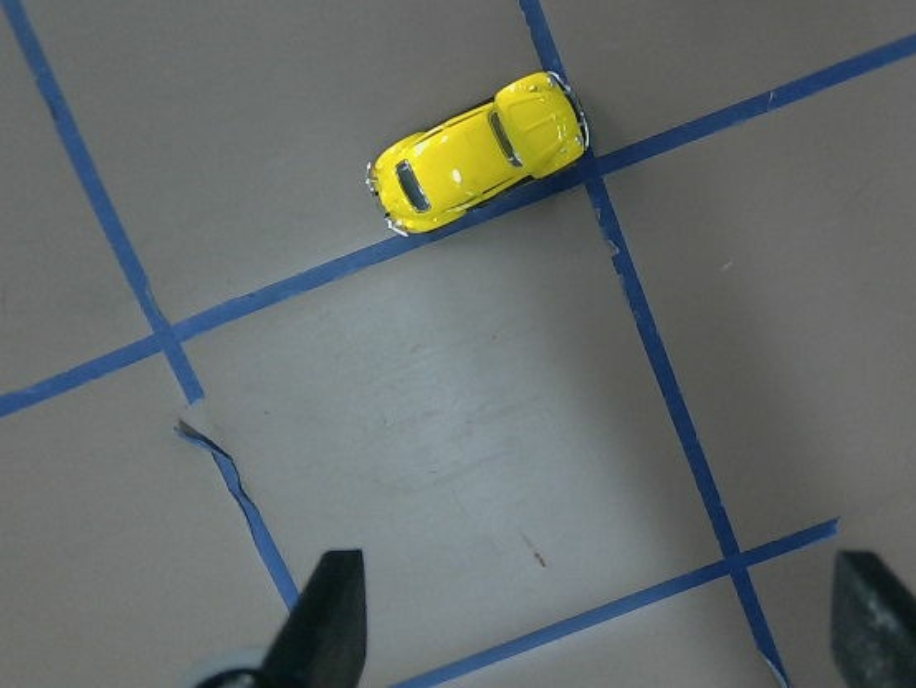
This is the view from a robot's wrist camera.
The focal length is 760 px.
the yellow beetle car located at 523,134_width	37 millimeters.
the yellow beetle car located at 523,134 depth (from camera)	337 millimeters.
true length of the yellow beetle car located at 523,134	104 millimeters.
